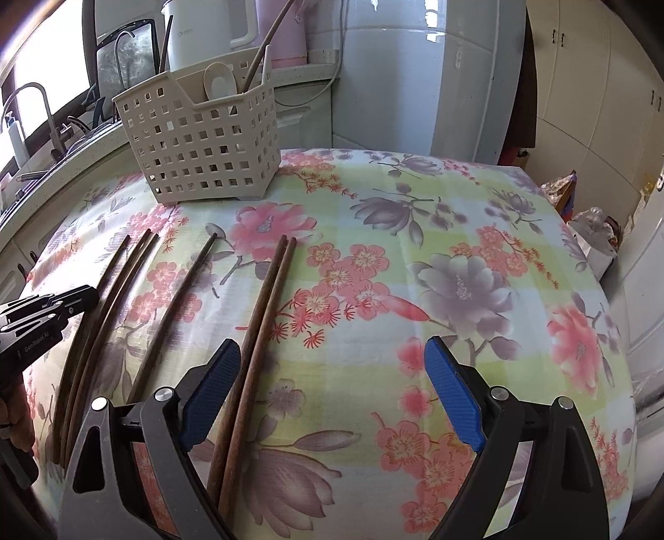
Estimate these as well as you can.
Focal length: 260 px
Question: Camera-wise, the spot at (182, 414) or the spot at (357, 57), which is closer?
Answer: the spot at (182, 414)

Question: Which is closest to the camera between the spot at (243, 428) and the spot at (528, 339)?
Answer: the spot at (243, 428)

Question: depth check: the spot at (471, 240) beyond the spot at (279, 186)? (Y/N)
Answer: N

